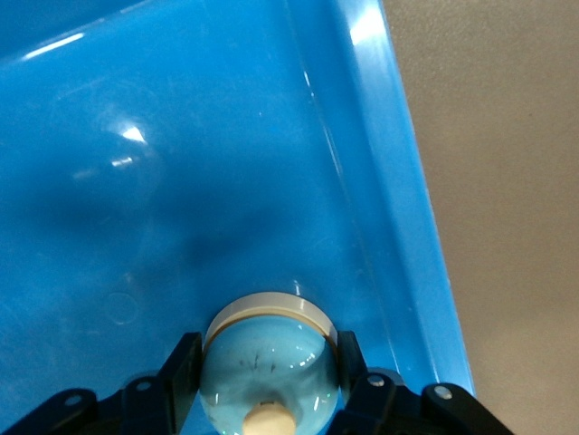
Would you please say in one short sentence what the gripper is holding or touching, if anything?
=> It has a light blue, rounded object with a cream rim and knob between its fingers.
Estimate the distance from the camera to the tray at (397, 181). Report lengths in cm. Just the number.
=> 11.3
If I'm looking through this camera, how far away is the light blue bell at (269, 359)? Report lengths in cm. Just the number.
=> 13.1
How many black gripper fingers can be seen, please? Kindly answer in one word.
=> Two
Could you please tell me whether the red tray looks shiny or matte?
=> The tray is blue, and shiny.
